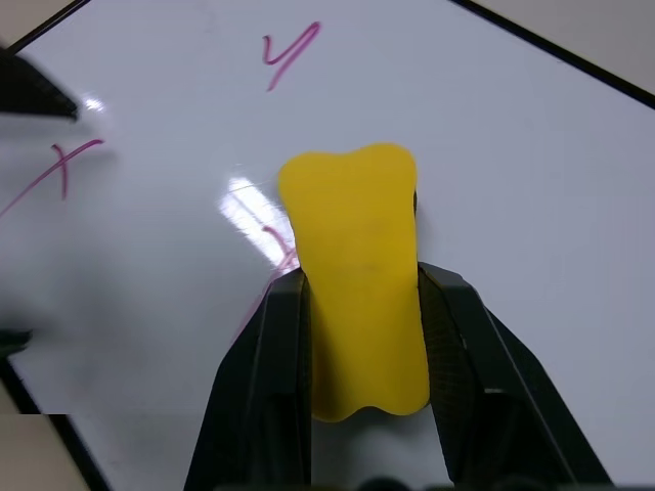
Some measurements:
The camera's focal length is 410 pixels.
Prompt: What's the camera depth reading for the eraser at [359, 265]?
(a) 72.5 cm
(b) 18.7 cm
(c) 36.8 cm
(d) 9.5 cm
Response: (d) 9.5 cm

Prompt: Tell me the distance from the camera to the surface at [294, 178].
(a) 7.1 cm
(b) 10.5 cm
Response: (b) 10.5 cm

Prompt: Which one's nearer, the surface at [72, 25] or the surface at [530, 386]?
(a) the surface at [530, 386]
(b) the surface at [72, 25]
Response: (a) the surface at [530, 386]

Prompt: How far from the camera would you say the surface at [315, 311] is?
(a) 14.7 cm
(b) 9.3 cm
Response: (b) 9.3 cm

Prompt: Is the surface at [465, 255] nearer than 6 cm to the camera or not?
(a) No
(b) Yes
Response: (a) No

